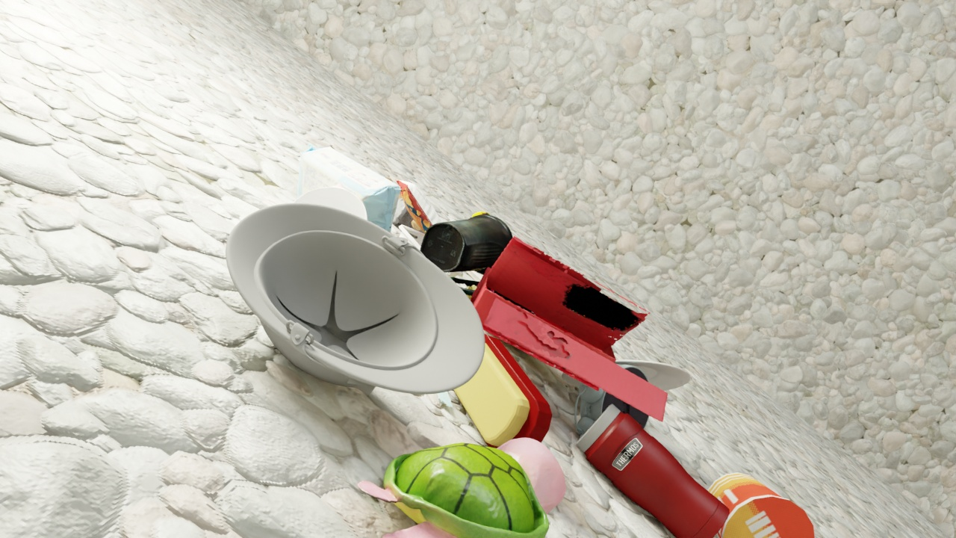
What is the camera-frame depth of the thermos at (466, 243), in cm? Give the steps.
Edge pixels: (421, 252), (511, 231)
Actual size parallel to the image plane ≈ 14.2 cm
Size in the image = √((511 − 421)² + (252 − 231)²) = 92 px
Focal length ≈ 690 px
Distance = focal length × actual size / size in the image = 690 × 14.2 / 92 = 106.5 cm
